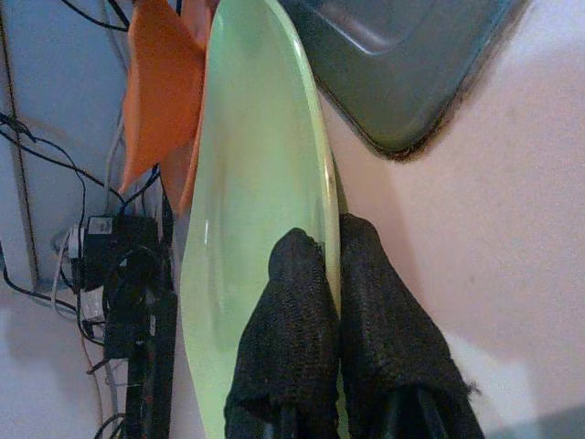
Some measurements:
### Which has the larger distance to the camera, the point at (x=469, y=319) or the point at (x=214, y=315)?
I think the point at (x=214, y=315).

### Compare the depth of the point at (x=106, y=182) and the point at (x=419, y=292); which is closer to the camera?
the point at (x=419, y=292)

### Estimate the camera's range to the point at (x=521, y=82). I need it in cm.
7.4 cm or so.

### Check: the point at (x=460, y=164) nearer than 20 cm to camera?
Yes.

### Is it more than 10 cm from the camera to the point at (x=502, y=164)?
No.

### Please estimate how far the point at (x=521, y=82) lies from the point at (x=469, y=319). I need it in cm.
roughly 5.2 cm

